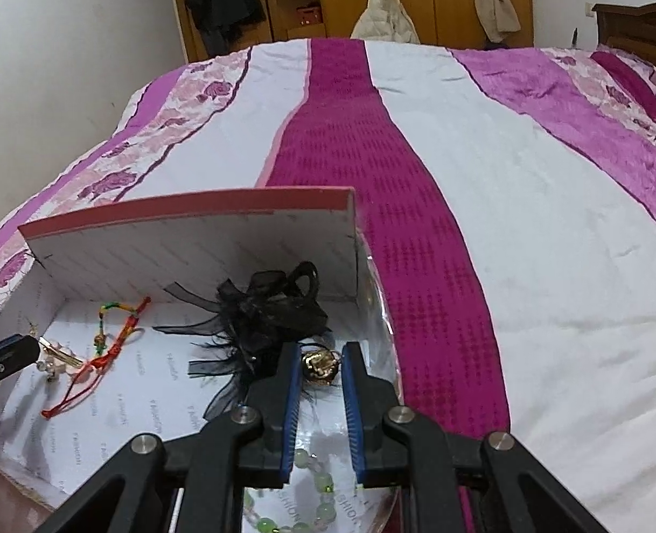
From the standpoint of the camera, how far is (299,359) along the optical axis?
10.9 centimetres

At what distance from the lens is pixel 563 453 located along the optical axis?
109 mm

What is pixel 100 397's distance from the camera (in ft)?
0.523

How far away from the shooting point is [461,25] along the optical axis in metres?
1.753

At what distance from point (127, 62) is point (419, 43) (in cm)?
212.2

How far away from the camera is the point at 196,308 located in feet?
0.705

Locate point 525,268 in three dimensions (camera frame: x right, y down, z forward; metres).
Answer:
(0.141, 0.001, 0.206)

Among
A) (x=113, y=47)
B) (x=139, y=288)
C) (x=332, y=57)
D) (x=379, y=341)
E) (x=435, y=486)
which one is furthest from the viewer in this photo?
(x=113, y=47)

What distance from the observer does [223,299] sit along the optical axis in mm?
178

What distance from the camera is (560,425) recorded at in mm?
120

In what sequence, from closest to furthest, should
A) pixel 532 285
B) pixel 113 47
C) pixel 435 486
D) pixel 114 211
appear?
1. pixel 435 486
2. pixel 114 211
3. pixel 532 285
4. pixel 113 47

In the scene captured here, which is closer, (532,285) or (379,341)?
(379,341)

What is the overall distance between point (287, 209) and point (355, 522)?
150 mm

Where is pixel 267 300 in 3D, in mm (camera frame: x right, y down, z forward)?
(-30, 17, 164)

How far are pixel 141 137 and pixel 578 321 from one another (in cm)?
84.6

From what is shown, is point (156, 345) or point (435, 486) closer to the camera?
point (435, 486)

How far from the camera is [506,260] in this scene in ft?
0.703

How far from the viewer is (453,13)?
1707 millimetres

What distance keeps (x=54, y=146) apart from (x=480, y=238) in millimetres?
2057

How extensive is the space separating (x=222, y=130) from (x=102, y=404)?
53.4 centimetres

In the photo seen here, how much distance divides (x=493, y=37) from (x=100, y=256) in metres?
2.597

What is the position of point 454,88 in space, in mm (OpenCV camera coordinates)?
(319, -447, 698)

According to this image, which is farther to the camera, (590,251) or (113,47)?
(113,47)
